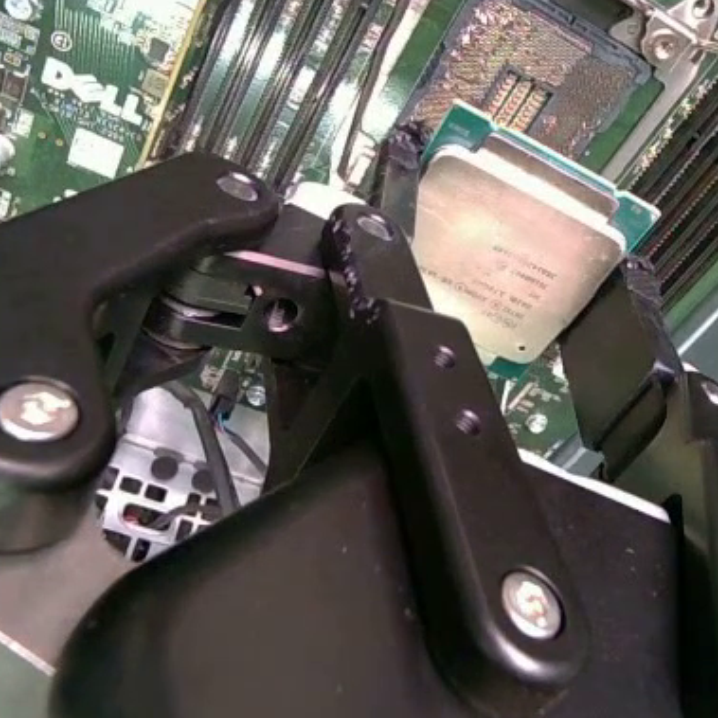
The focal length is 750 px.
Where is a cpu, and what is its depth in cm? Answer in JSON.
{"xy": [518, 260], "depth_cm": 14.7}
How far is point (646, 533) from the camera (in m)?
0.090
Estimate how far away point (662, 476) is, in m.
0.108
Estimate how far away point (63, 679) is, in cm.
5.2
